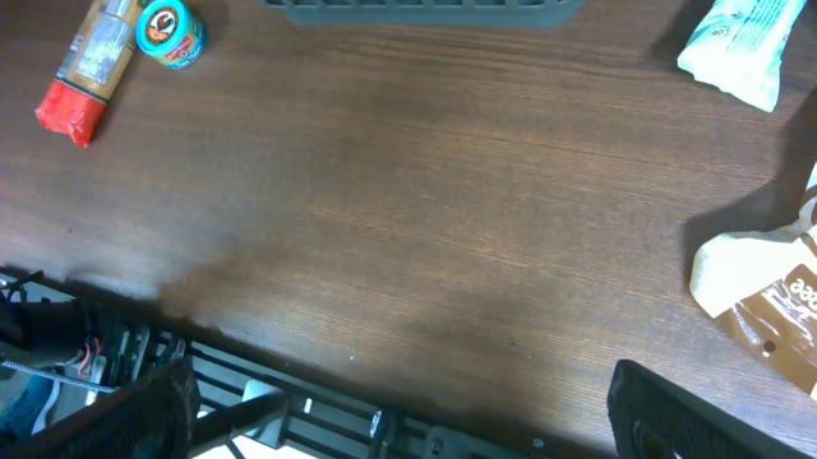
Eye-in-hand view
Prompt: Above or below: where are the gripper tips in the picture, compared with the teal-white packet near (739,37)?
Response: The gripper tips appear below the teal-white packet near (739,37) in the picture.

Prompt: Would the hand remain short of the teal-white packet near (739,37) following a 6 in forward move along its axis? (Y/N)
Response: Y.

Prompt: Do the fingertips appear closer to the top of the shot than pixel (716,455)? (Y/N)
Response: Y.

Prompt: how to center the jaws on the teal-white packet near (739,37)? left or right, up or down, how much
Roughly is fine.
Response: Slide 10 in to the right and 3 in up.

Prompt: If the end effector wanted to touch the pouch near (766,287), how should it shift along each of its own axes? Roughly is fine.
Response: The fingertips will meet the pouch near (766,287) after a gripper-frame move of 10 in to the right, 3 in down and 6 in forward.

